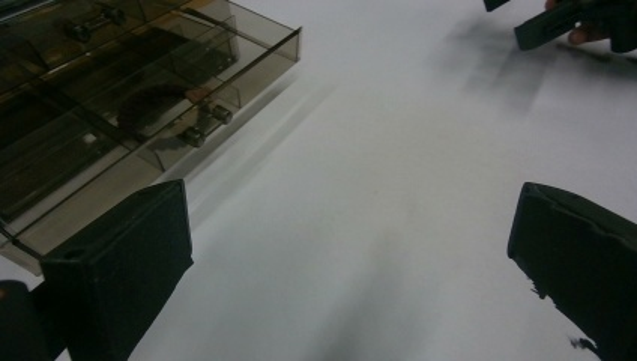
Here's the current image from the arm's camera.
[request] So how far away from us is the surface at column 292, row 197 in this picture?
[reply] 9.0 inches
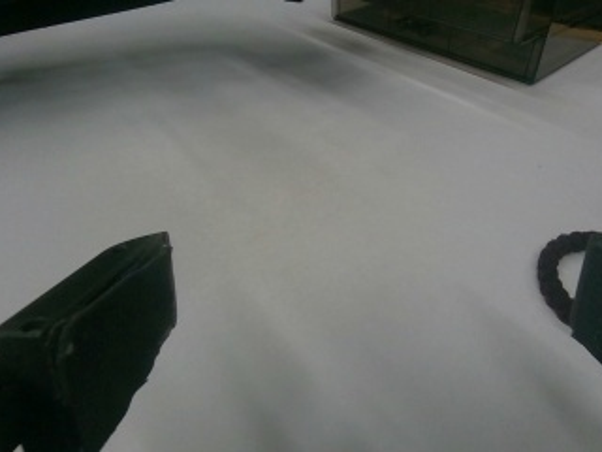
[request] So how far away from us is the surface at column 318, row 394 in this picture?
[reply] 5.8 inches
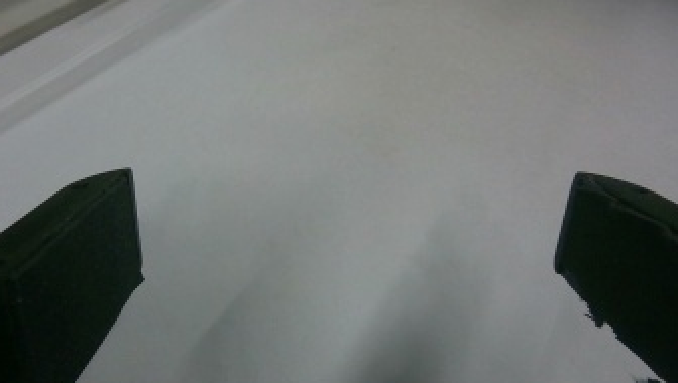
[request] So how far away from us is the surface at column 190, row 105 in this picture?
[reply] 6.6 inches
